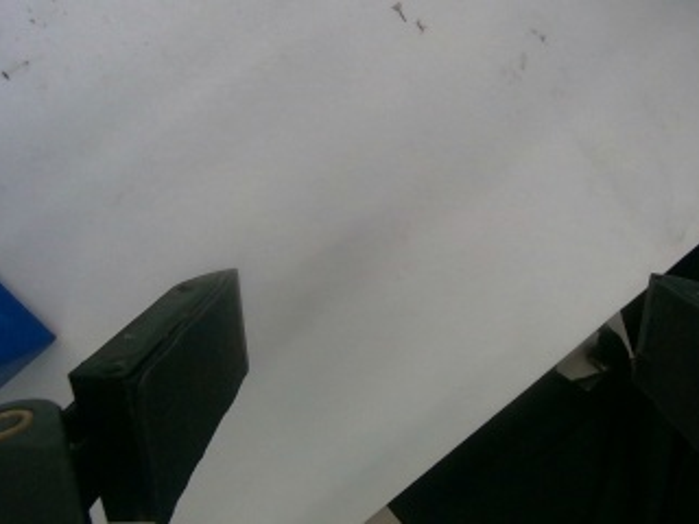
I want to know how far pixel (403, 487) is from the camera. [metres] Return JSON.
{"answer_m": 0.208}
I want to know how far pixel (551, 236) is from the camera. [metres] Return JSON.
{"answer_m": 0.204}
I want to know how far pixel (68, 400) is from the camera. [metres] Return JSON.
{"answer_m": 0.191}
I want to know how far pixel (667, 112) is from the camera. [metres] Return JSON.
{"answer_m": 0.203}
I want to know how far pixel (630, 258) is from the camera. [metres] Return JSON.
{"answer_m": 0.208}
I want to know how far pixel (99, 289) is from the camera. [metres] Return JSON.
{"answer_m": 0.189}
